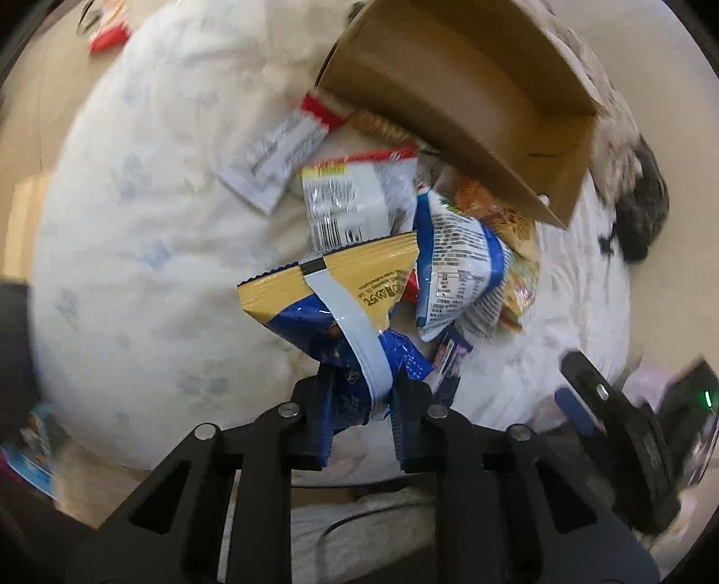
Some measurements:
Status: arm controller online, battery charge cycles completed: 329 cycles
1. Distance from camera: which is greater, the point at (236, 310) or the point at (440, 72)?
the point at (440, 72)
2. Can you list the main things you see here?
Snack packets, a cardboard box, a white-covered surface, black gripper fingers
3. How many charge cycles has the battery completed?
329 cycles
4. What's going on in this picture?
A black gripper is holding a blue and yellow packet above a white-covered surface with other wrapped packets and an open cardboard box.
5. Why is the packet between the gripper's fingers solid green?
It isn't green; it's blue and yellow.
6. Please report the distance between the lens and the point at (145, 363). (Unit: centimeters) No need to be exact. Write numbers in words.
thirteen centimetres
